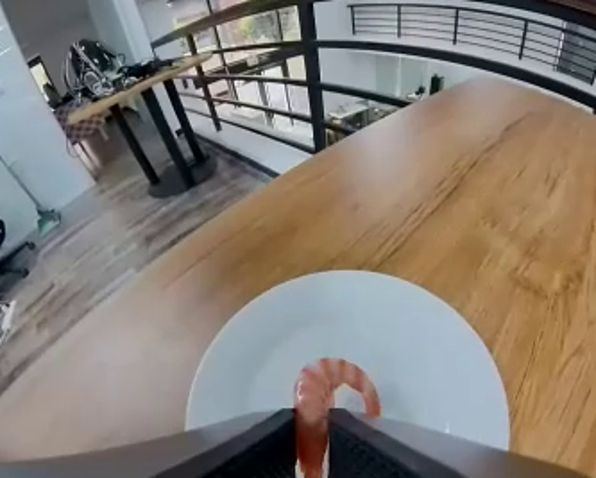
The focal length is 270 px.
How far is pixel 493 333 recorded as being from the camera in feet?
0.429

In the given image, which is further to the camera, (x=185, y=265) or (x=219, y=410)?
(x=185, y=265)

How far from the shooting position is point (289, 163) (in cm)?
159.7

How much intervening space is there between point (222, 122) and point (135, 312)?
97.07 inches

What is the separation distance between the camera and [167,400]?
0.455ft

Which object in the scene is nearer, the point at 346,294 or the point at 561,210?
the point at 346,294

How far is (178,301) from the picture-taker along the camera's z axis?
0.628 feet

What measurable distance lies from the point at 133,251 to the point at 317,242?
159.6 centimetres

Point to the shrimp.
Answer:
(319, 401)

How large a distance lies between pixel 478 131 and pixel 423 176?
14.2cm

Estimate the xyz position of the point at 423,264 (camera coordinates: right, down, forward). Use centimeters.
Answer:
(8.6, 1.6, 17.5)

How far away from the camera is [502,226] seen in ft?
0.610

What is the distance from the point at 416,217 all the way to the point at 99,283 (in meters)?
1.671

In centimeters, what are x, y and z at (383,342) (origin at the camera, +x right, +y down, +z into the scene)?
(4.8, 5.7, 13.8)

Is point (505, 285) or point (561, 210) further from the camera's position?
point (561, 210)

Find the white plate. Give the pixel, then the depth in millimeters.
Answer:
(430,367), 124 millimeters

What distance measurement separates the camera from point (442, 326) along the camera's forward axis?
0.135 m

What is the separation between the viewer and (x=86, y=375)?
160mm

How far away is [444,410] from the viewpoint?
108 millimetres
